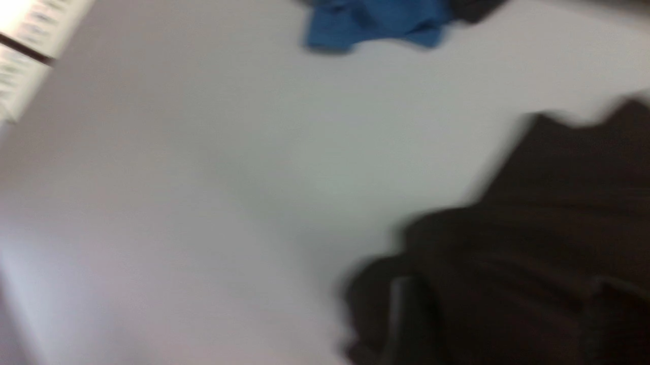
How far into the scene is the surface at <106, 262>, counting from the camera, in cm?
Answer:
Maybe 58.5 cm.
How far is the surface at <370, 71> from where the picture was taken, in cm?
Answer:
The surface at <370, 71> sits about 41.4 cm away.
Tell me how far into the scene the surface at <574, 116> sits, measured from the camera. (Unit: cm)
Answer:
The surface at <574, 116> sits about 30.3 cm away.
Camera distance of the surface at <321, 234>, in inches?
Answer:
Approximately 15.8 in.
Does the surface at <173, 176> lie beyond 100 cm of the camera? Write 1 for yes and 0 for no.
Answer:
0
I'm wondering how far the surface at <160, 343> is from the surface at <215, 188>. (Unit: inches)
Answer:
The distance is about 6.8 in.
